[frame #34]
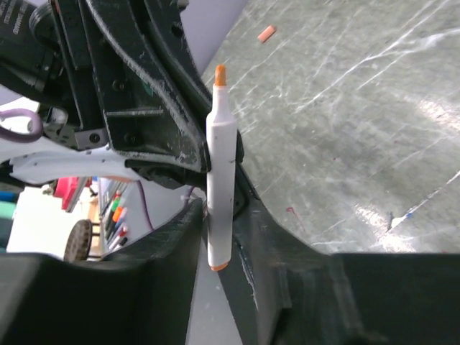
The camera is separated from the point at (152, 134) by 150 mm.
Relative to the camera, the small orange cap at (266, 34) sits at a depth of 481 mm.
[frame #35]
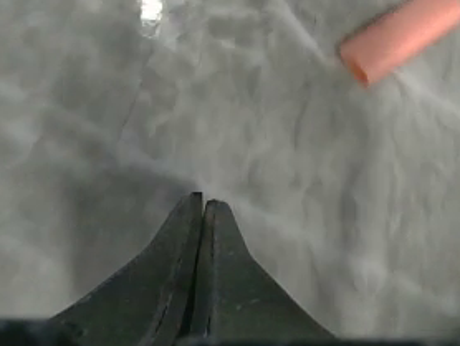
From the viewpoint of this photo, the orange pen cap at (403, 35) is 158 mm away.
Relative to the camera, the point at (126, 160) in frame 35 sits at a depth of 159 mm.
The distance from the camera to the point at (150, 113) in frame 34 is 138 mm.
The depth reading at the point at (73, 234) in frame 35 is 163 mm.
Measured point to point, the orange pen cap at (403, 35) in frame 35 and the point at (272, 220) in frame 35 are 59 mm apart.
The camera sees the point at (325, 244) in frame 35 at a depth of 183 mm.
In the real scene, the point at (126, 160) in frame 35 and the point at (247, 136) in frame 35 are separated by 31 mm, point to point.
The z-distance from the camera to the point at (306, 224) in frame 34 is 335 mm.
